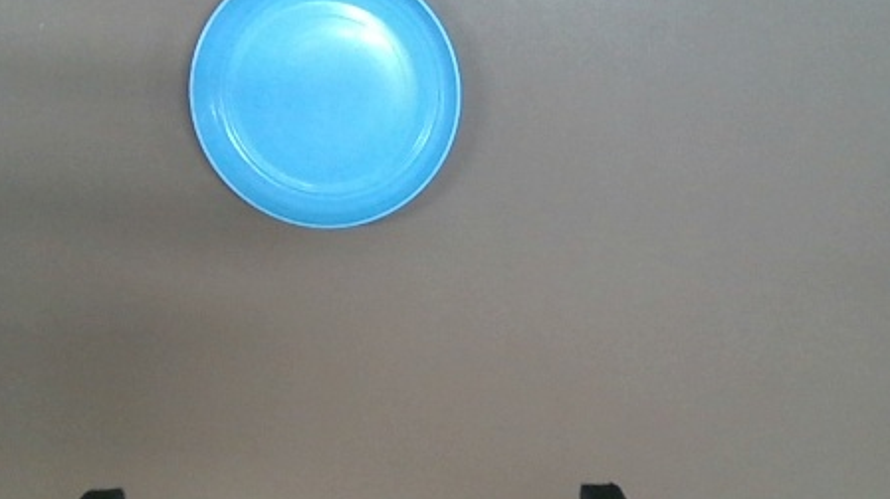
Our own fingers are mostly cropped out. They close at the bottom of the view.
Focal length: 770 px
Query: how far till the fingertips are even with the light-blue plate @ column 324, row 76
Use cm. Use a full sentence.
Result: To be level with the light-blue plate @ column 324, row 76, the gripper must still advance 42.1 cm.
Query: Tell me the sideways offset of the light-blue plate @ column 324, row 76 relative to the end effector. Use cm. Use a full sentence.
Result: The sideways correction needed to align the end effector with the light-blue plate @ column 324, row 76 is 4.5 cm to the left.
Query: Would the jaws have to travel up or down in the wrist-cam image to be aimed directly at the light-blue plate @ column 324, row 76? Use a full sentence.
Result: For the fingers to point right at the light-blue plate @ column 324, row 76, the wrist-cam view says move up.
